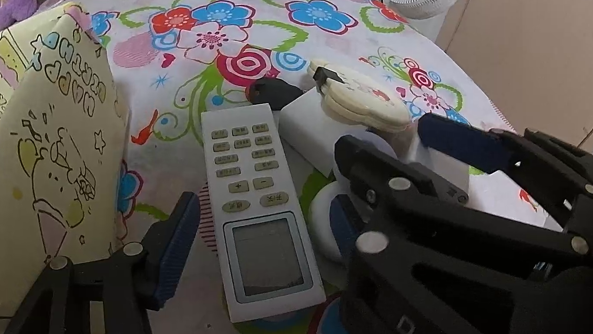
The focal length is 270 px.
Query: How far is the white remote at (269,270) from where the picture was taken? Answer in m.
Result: Roughly 0.108 meters.
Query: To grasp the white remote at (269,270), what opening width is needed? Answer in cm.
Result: Roughly 4.2 centimeters.
